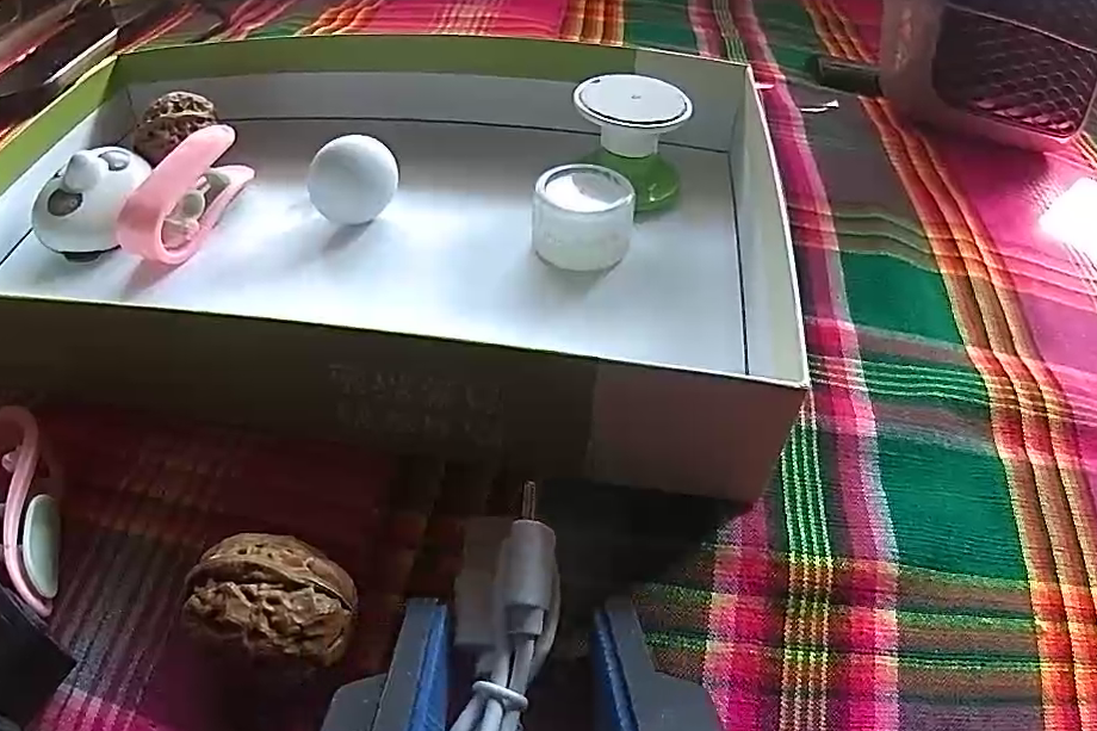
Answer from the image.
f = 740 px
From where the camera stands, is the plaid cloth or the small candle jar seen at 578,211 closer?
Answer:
The plaid cloth
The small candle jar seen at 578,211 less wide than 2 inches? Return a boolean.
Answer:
True
